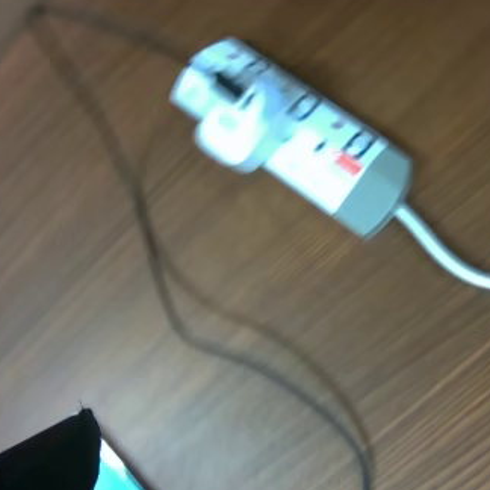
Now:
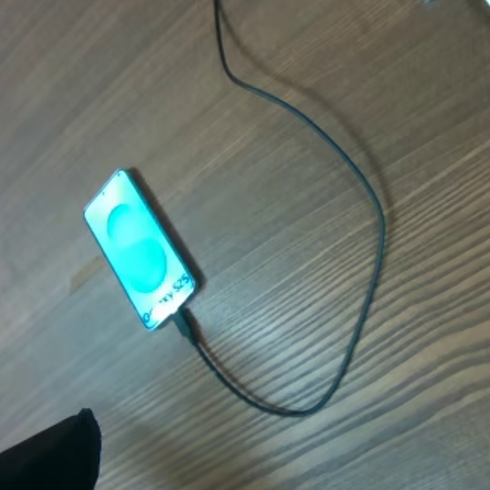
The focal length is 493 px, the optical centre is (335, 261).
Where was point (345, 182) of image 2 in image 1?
[319, 419]
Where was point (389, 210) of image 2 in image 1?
[367, 447]
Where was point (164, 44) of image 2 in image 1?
[96, 277]
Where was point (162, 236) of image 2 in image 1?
[132, 485]
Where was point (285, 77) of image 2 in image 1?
[236, 314]
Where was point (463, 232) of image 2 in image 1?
[442, 463]
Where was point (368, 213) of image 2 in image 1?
[346, 451]
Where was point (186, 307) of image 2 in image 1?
out of view
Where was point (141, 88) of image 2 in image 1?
[78, 324]
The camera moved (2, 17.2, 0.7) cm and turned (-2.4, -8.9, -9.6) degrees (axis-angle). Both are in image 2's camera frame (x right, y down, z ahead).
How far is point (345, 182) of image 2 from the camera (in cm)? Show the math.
Same point in image 1: (319, 419)
Lens distortion: small
Corrected for the turn = (319, 419) rotated by (2.4, 8.9, 9.6) degrees = (371, 399)
Shift in y = 399 − 182 = 217 px
Pixels from centre = 399 − 261 = 138 px
Depth = (focal length × move down − pixels from centre × move ahead) ÷ shift = (493 × 17.2 − 138 × 0.7) ÷ 217 = (8479.6 − 96.6) ÷ 217 = 8383 ÷ 217 = 38.6 cm
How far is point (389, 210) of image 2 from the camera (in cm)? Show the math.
Same point in image 1: (367, 447)
Lens distortion: small
Corrected for the turn = (367, 447) rotated by (2.4, 8.9, 9.6) degrees = (414, 436)
Shift in y = 436 − 210 = 226 px
Pixels from centre = 436 − 261 = 175 px
Depth = (focal length × move down − pixels from centre × move ahead) ÷ shift = (493 × 17.2 − 175 × 0.7) ÷ 226 = (8479.6 − 122.5) ÷ 226 = 8357.1 ÷ 226 = 37.0 cm
